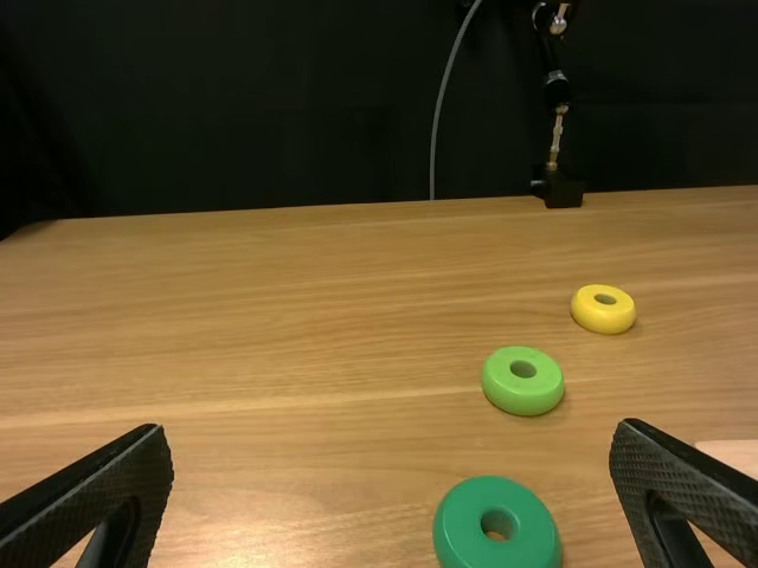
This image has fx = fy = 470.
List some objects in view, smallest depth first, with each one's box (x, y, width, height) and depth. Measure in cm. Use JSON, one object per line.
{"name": "dark green ring", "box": [433, 477, 128, 91], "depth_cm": 21.8}
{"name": "light green ring", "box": [482, 347, 83, 70], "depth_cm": 28.3}
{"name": "yellow ring", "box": [571, 284, 65, 51], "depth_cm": 35.5}

